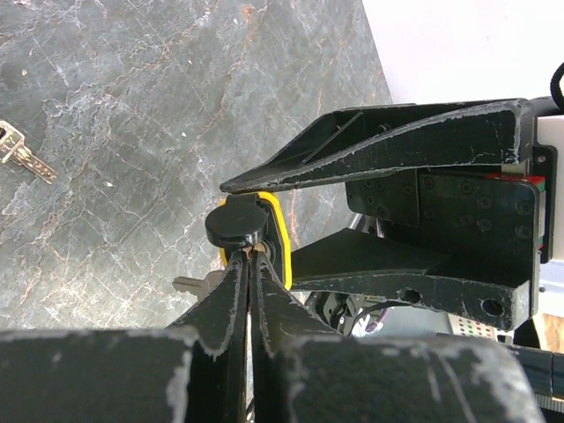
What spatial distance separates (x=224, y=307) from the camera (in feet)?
0.293

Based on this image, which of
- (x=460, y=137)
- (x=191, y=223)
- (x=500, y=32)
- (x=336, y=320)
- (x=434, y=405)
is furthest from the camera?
(x=500, y=32)

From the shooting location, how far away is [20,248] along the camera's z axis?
0.191m

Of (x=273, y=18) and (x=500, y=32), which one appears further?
(x=500, y=32)

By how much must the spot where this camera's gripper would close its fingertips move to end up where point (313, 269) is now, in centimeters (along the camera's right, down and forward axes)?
(2.8, 1.0, 4.5)

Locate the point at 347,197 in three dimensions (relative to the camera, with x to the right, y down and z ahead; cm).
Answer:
(3.8, -0.8, 22.8)

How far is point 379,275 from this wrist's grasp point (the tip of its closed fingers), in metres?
0.066

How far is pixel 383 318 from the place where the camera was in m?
0.541

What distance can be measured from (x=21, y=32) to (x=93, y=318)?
16.6cm

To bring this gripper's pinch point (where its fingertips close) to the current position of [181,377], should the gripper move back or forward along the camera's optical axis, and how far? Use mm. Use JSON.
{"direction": "back", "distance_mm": 117}

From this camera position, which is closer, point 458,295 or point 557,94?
point 458,295

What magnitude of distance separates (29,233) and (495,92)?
0.623 m

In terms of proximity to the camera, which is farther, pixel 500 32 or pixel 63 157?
pixel 500 32

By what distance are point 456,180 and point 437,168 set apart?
1.2 cm

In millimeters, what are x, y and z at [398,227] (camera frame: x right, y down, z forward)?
(61, 9, 206)

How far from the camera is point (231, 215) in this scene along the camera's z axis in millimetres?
147

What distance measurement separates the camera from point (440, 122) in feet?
0.486

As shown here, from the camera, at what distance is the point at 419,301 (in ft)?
0.587

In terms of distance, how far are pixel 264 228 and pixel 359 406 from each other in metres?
0.115

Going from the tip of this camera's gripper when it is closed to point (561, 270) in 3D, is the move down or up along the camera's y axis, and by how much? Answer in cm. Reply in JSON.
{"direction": "down", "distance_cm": 3.4}

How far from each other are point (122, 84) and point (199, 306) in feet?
0.670

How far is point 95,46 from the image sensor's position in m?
0.227

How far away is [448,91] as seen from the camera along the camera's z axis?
1.985 feet

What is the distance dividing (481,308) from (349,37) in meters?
0.428

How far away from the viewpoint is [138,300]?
247 mm

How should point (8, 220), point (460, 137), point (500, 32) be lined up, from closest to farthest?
point (460, 137) < point (8, 220) < point (500, 32)

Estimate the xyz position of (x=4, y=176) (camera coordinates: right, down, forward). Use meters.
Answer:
(-0.144, -0.018, 0.186)
